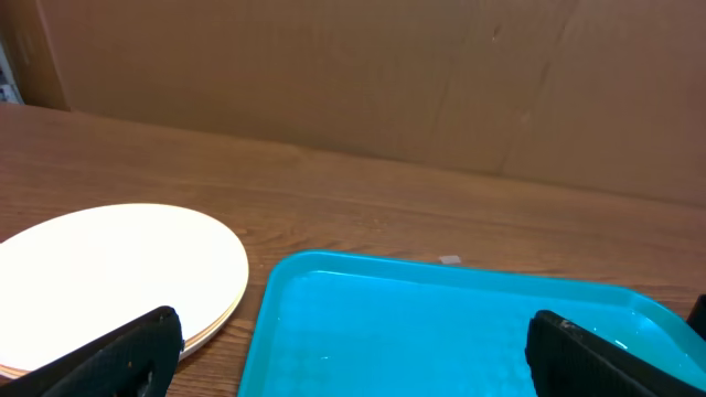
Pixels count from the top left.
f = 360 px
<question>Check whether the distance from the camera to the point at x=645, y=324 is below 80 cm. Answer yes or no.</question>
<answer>Yes</answer>
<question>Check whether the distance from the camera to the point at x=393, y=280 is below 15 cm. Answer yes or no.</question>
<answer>No</answer>
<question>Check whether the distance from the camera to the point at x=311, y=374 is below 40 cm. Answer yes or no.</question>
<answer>Yes</answer>
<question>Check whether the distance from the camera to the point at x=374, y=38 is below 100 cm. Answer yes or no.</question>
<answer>Yes</answer>
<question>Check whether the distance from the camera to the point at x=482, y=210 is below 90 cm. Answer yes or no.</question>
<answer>Yes</answer>
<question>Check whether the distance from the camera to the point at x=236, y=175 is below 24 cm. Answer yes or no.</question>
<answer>No</answer>
